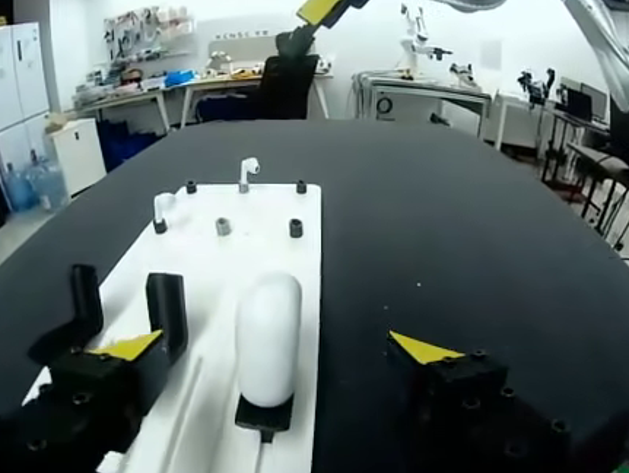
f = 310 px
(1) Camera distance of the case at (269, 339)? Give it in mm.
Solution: 102
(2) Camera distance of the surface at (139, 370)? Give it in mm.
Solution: 77
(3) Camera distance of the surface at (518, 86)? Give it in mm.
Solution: 2498
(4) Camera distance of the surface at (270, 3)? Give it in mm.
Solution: 2331
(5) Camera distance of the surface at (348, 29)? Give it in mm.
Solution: 2395
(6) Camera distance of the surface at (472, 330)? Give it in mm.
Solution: 173
